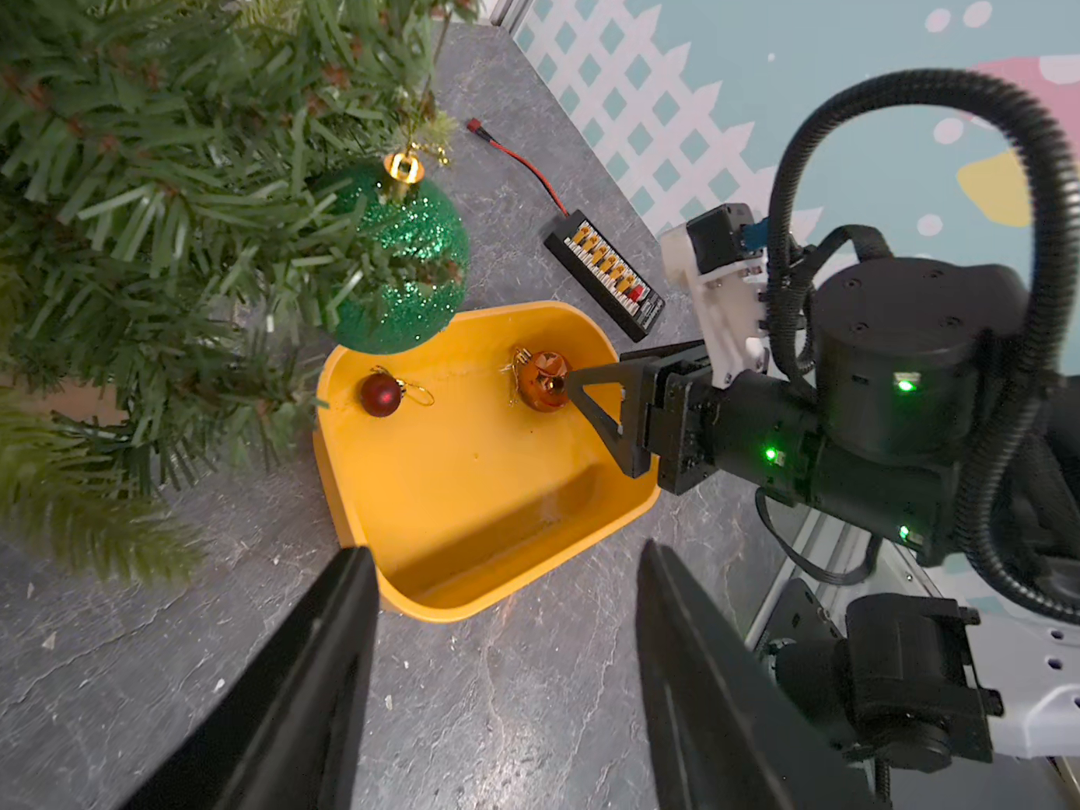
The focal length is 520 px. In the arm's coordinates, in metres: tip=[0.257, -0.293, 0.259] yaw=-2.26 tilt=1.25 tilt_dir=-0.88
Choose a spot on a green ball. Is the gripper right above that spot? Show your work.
Green ball: at (400, 260)
Going straight down, the gripper lands at: (252, 753)
Gap right in the picture ≈ -0.033 m, after correcting for the viewing angle (in raw pixels, the point is right of the landing spot)
Gap up in the picture ≈ 0.068 m
Picture right, in the arm's axes = (cos(yaw), sin(yaw)) = (cos(-2.26), sin(-2.26)) = (-0.636, -0.772)
Picture up, in the arm's axes = (-sin(yaw), cos(yaw)) = (0.772, -0.636)
Move = gap right * picture right + gap up * picture up = -0.033 * (-0.636, -0.772) + 0.068 * (0.772, -0.636) = (0.073, -0.018) m
New position = tip + move = (0.257, -0.293) + (0.073, -0.018) = (0.330, -0.311) m
Distance to move = sqrt(0.073^2 + (-0.018)^2) = 0.075 m
Lined up (within 0.02 m)? 0.075 >= 0.02, so no
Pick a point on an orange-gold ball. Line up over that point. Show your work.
Orange-gold ball: at (541, 382)
Going straight down, the gripper lands at: (252, 753)
Gap right in the picture ≈ 0.147 m
Gap up in the picture ≈ 0.227 m
Picture right, in the arm's axes = (cos(yaw), sin(yaw)) = (cos(-2.26), sin(-2.26)) = (-0.636, -0.772)
Picture up, in the arm's axes = (-sin(yaw), cos(yaw)) = (0.772, -0.636)
Move = gap right * picture right + gap up * picture up = 0.147 * (-0.636, -0.772) + 0.227 * (0.772, -0.636) = (0.082, -0.258) m
New position = tip + move = (0.257, -0.293) + (0.082, -0.258) = (0.339, -0.551) m
Distance to move = sqrt(0.082^2 + (-0.258)^2) = 0.271 m
Lined up to begin with (within 0.02 m)? 0.271 >= 0.02, so no
